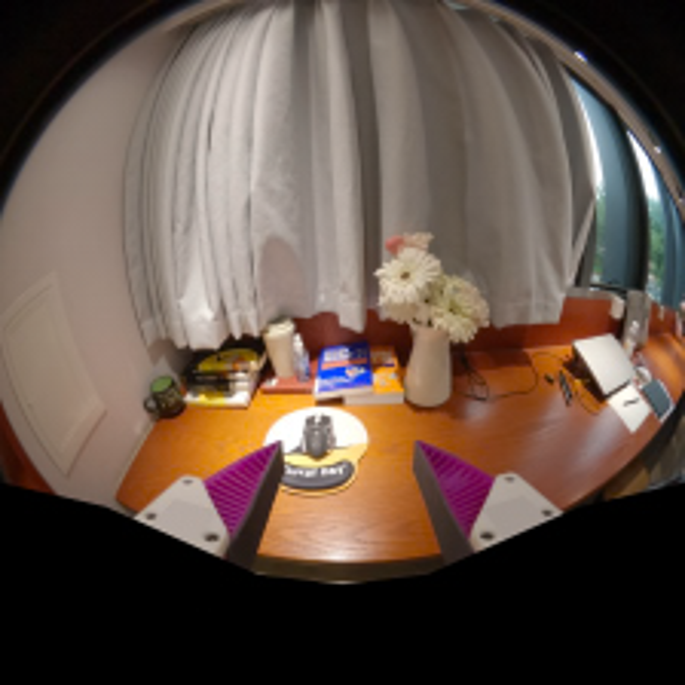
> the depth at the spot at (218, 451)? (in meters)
around 0.585 m
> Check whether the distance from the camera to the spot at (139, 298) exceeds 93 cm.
no
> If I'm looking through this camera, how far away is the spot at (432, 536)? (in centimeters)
around 37.3 cm
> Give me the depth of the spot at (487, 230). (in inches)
around 23.4 in
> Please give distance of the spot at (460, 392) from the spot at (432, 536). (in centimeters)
around 43.7 cm
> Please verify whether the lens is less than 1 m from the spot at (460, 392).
yes
